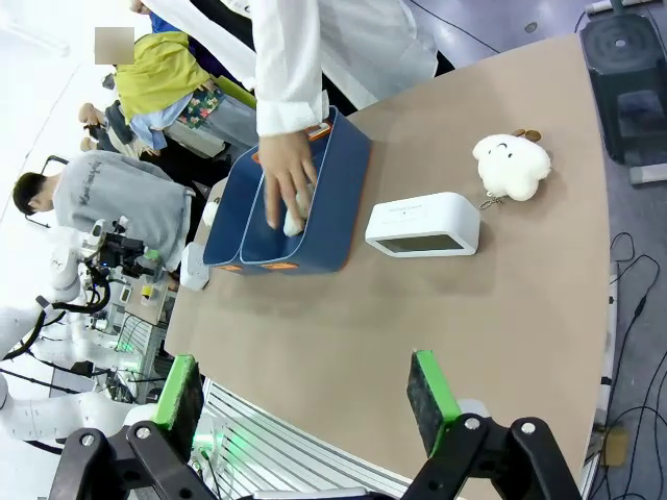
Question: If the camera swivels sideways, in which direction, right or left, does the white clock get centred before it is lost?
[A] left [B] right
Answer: [B] right

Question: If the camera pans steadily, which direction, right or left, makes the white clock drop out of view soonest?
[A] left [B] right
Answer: [A] left

